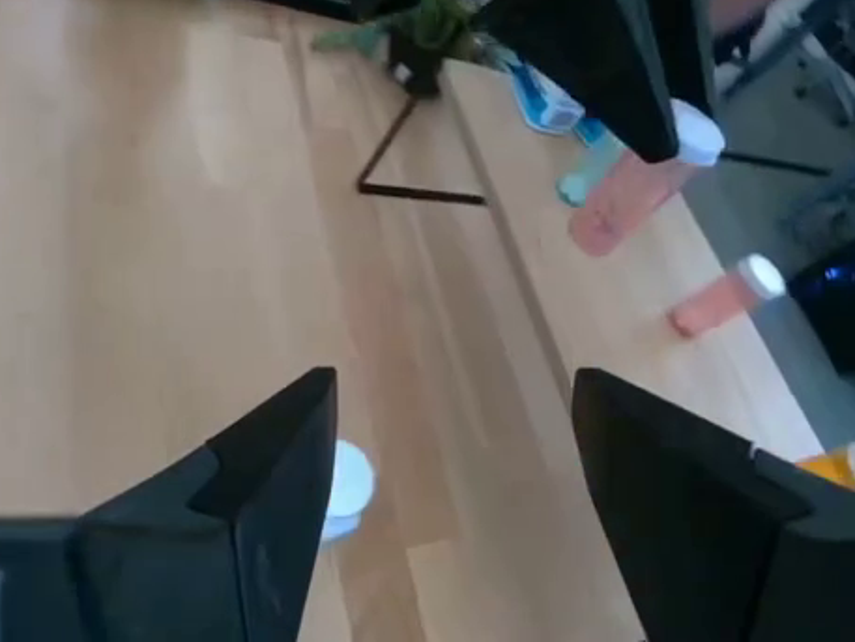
Query: To center the gripper on the bottle @ x=625, y=193, go left or right?
Result: right
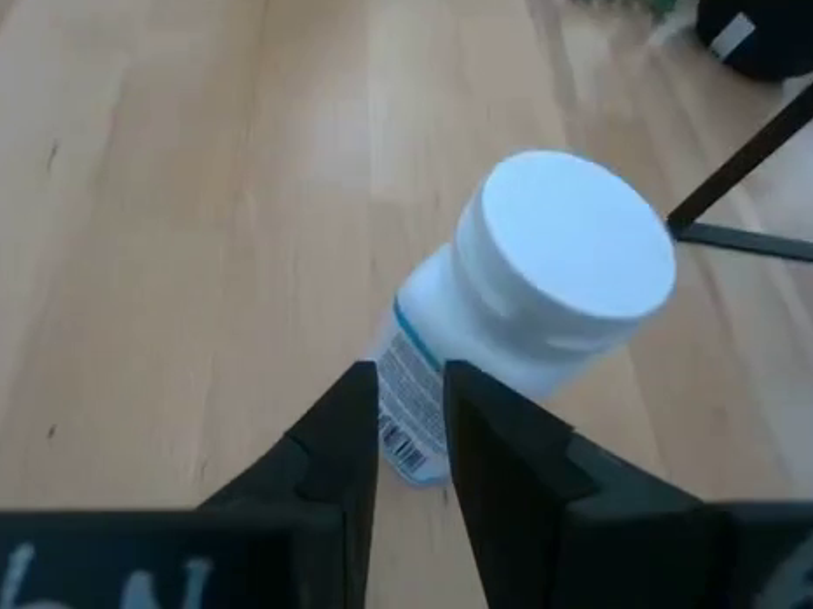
Query: To center the gripper on the bottle @ x=545, y=313, go left or right?
Result: right
